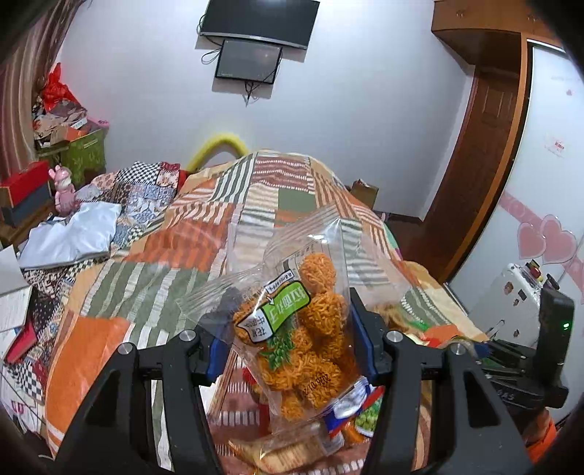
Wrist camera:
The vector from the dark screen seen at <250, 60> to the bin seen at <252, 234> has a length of 128.8 centimetres.
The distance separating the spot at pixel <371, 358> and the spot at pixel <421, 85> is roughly 221.7 centimetres.
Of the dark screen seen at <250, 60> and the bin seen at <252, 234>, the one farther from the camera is the dark screen.
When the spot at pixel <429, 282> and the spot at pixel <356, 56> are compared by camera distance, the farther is the spot at pixel <356, 56>.
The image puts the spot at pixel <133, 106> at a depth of 109.8 centimetres.
